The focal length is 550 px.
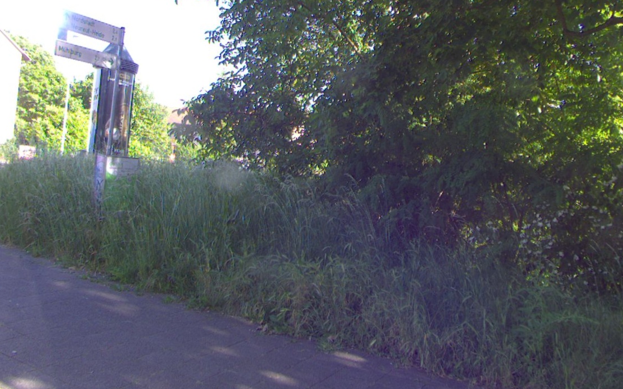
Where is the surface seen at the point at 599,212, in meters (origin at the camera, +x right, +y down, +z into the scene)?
(3.36, 0.20, 6.57)

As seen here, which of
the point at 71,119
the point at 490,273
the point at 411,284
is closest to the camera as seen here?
the point at 411,284

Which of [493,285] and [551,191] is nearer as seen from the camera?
[493,285]

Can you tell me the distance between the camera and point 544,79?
11.0m

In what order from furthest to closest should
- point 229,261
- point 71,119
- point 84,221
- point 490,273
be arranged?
1. point 71,119
2. point 84,221
3. point 229,261
4. point 490,273

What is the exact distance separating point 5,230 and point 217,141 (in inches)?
134

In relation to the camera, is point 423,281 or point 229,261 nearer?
point 423,281

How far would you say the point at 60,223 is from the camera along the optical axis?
6865 mm

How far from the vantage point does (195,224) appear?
6622 mm

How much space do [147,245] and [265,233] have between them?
1510 mm

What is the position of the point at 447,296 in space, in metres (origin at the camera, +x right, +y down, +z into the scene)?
(1.47, 1.06, 6.07)

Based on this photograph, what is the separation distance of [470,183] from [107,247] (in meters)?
4.51

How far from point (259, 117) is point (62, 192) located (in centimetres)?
471

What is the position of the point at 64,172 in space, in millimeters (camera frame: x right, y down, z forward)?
(-4044, -342, 8890)

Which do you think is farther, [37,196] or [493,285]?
[37,196]

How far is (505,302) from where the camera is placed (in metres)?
5.46

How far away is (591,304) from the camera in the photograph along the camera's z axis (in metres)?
5.71

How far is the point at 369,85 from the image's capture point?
720cm

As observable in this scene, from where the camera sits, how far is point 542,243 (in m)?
6.78

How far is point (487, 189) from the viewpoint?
6.93 m

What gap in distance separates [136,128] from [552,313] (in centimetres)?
4313

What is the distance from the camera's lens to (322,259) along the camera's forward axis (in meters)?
6.36

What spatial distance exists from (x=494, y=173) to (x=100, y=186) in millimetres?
5240
